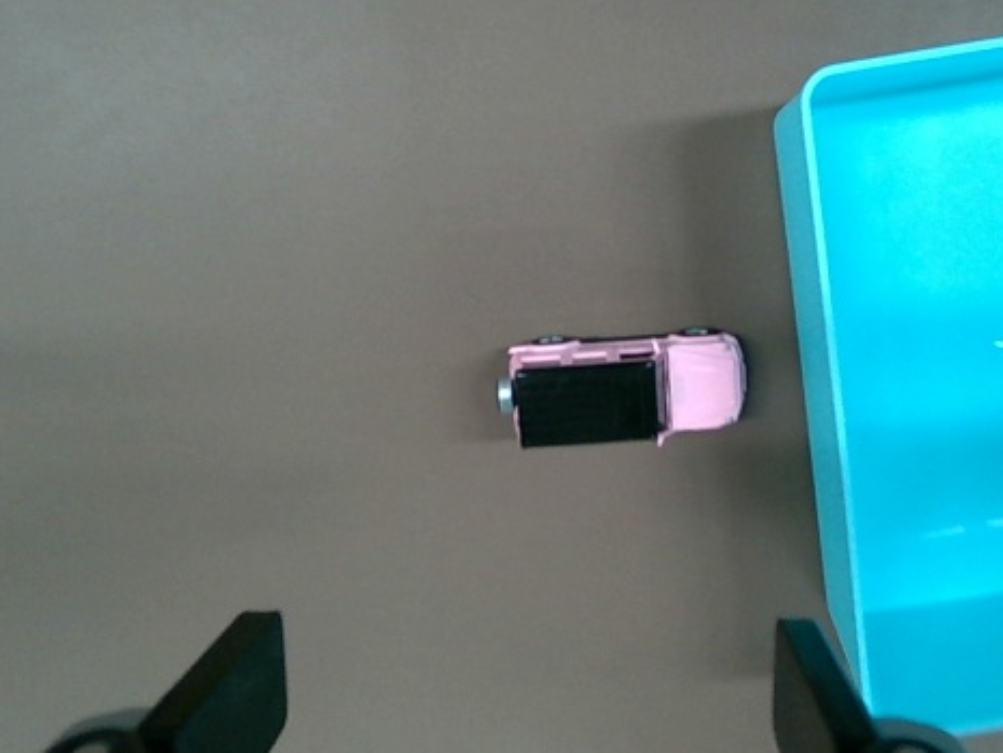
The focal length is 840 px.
- Estimate the pink jeep toy at (602, 389)'s real width, not how big it looks in the image. Write numbers in words.
- Five centimetres
- Whats the length of the pink jeep toy at (602, 389)
Write numbers in words.
- Thirteen centimetres
- Depth reading at the pink jeep toy at (602, 389)? Write numbers in words.
- Forty-two centimetres
